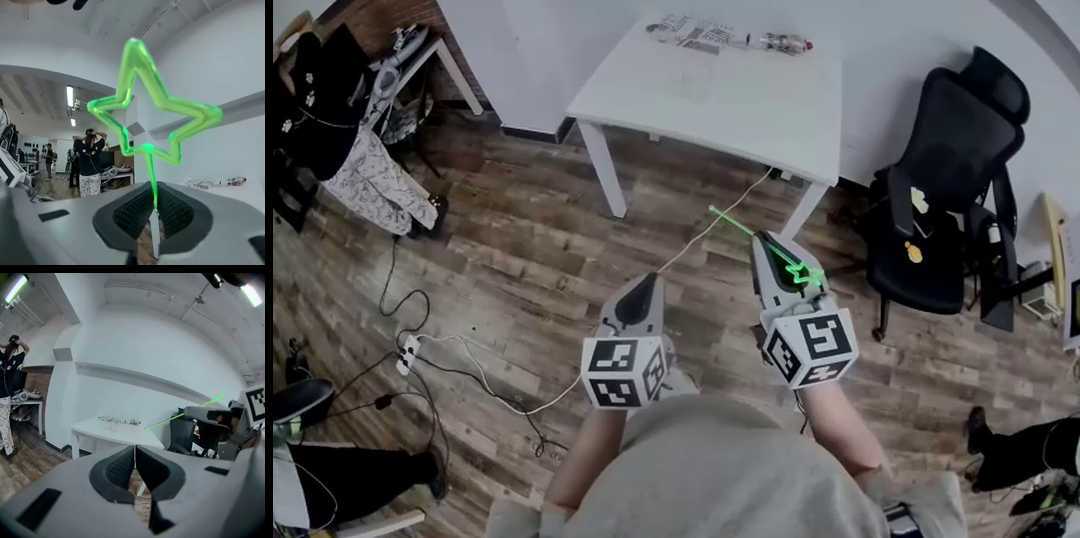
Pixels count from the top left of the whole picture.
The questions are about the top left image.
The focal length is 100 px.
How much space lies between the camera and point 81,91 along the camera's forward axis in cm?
317.8

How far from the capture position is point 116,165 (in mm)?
2978

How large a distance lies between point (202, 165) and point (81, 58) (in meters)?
2.241

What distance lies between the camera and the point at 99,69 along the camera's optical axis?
143.3 cm

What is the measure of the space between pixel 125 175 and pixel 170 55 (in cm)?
237.4

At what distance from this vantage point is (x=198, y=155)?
0.881 metres

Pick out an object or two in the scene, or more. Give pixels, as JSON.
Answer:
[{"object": "star stick", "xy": [154, 104]}]

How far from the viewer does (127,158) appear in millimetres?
2407

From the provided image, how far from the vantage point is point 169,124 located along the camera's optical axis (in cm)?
116.6

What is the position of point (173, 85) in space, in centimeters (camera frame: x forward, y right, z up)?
(112.9, 52.9, 64.3)

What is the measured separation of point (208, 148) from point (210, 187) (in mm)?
400

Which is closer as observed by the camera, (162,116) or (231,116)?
(231,116)

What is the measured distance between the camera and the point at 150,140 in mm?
1513

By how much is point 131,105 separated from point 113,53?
43.54 inches

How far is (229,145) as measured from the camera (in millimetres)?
602

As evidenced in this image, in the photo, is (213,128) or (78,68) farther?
(78,68)

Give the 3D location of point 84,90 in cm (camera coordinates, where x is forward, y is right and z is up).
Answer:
(317.8, -172.6, 144.2)
